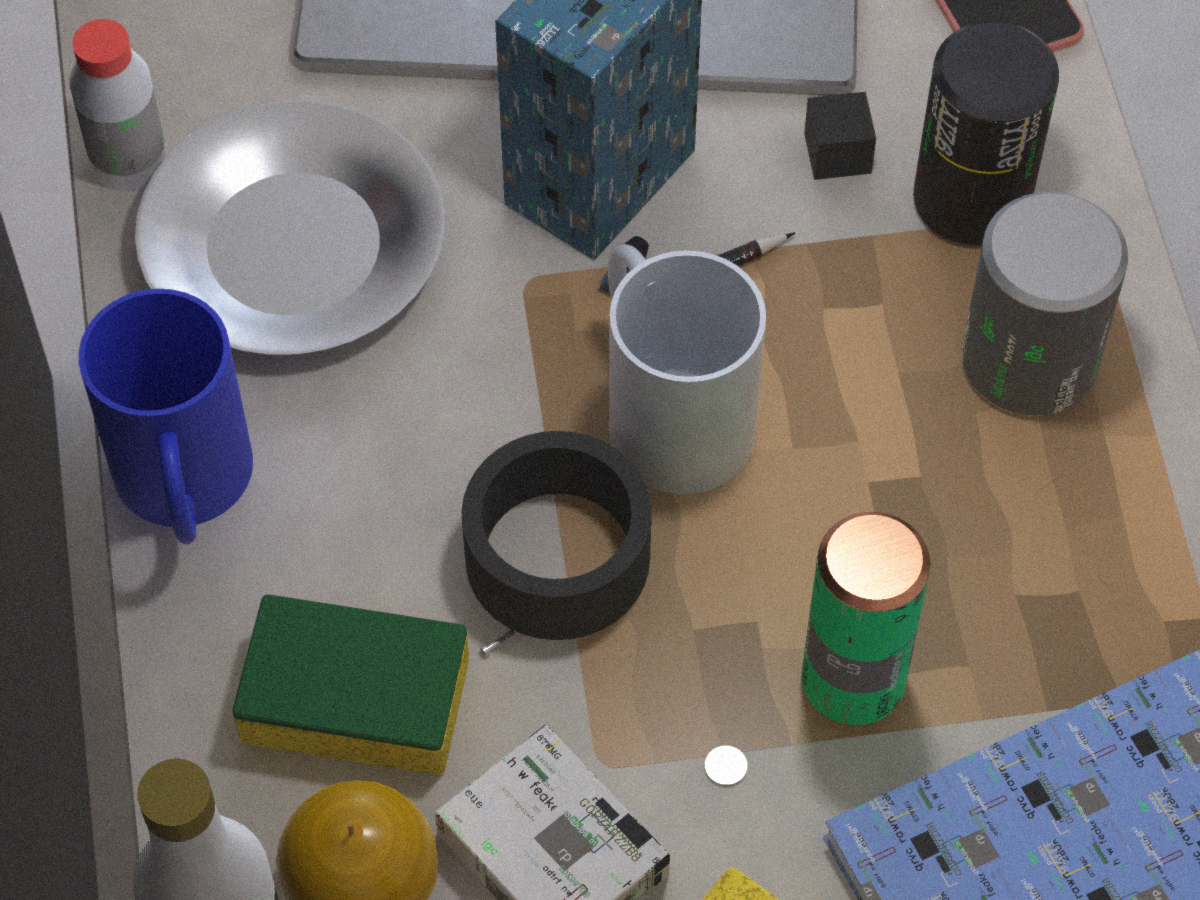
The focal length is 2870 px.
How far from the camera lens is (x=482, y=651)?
4.809ft

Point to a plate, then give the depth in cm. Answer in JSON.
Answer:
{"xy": [293, 224], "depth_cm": 159.9}

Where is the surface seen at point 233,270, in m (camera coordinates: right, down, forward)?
(-0.202, -0.099, 1.583)

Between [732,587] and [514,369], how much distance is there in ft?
0.577

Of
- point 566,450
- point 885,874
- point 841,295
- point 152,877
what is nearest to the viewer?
point 152,877

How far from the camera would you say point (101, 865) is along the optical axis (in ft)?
7.578

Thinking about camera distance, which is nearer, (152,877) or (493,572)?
(152,877)

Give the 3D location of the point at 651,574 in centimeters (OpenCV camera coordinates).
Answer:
(2.7, 6.5, 149.2)

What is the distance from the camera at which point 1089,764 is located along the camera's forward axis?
55.75 inches

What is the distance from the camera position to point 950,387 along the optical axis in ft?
5.083

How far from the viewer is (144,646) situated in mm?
1471

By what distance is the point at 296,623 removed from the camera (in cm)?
143.7

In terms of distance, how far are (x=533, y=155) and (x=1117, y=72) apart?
1294 millimetres

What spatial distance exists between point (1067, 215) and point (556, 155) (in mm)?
272

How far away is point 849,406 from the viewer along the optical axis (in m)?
1.543

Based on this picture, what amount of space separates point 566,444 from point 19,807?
2.012ft

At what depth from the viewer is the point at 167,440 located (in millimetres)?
1419

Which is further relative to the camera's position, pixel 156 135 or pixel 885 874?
pixel 156 135
